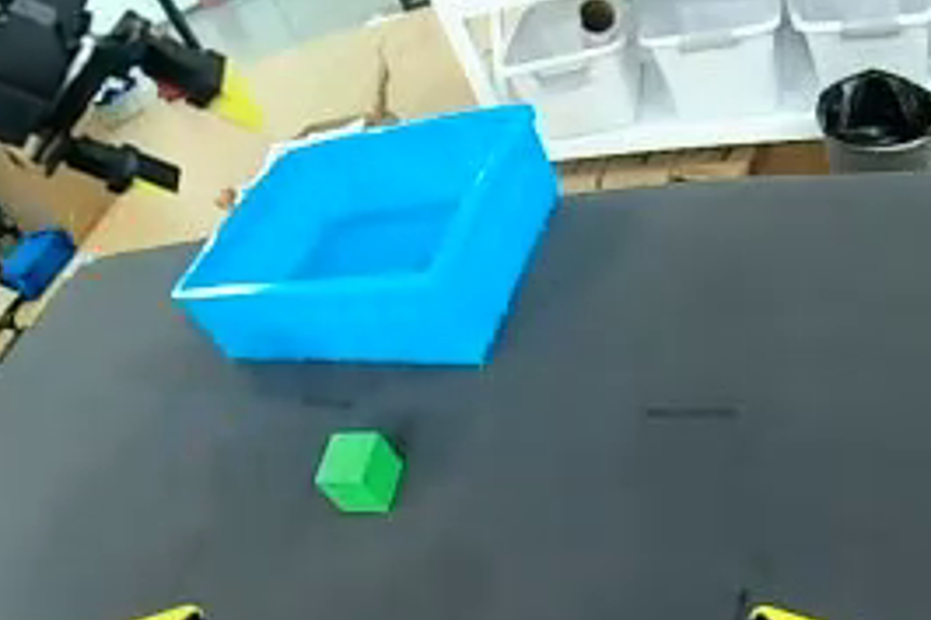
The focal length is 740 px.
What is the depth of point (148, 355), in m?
0.573
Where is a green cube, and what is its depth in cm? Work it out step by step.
Position in the image: (358, 464)
Edges: (316, 471), (404, 471)
Span in the image = 404 - 316 = 88 px
Real span: about 4.5 cm
Distance = focal length * real span / span in the image = 740 * 4.5 / 88 = 37.8 cm
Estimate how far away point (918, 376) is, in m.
0.301
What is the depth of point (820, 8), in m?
1.339
